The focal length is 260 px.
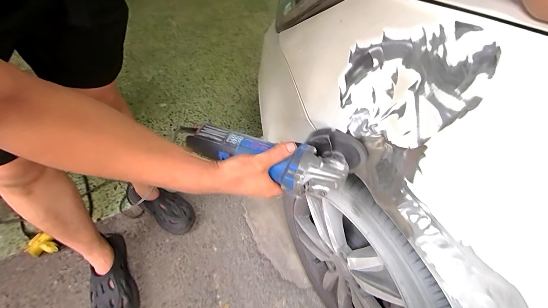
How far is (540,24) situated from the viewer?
251 millimetres

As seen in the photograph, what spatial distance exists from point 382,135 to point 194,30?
2047 mm

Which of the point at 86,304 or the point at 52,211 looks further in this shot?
the point at 86,304

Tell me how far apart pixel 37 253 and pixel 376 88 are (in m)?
1.094

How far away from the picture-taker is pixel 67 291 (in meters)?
0.796

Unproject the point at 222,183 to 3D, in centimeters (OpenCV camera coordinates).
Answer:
(-7.5, 4.3, 38.0)

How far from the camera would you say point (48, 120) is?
0.279 m

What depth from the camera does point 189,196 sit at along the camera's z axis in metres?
1.023

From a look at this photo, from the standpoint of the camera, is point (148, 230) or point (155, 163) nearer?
point (155, 163)

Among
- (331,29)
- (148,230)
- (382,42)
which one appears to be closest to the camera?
(382,42)

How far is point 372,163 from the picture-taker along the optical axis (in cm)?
40.9

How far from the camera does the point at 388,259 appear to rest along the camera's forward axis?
0.467m

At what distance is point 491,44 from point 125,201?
3.642 ft

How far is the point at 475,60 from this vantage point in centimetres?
28.5

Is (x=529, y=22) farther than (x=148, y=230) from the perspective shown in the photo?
No

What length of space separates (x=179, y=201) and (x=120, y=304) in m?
0.348

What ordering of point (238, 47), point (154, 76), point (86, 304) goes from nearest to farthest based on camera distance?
point (86, 304) < point (154, 76) < point (238, 47)

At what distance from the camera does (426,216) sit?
330mm

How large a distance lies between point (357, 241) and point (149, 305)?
2.180 ft

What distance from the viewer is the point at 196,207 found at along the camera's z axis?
1004 millimetres

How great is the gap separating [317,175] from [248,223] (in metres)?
0.685

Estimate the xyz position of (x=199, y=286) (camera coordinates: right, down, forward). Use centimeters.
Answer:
(-24.5, 43.4, 85.6)

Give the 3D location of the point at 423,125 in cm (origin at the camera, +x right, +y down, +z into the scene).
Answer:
(18.9, -3.6, 33.0)
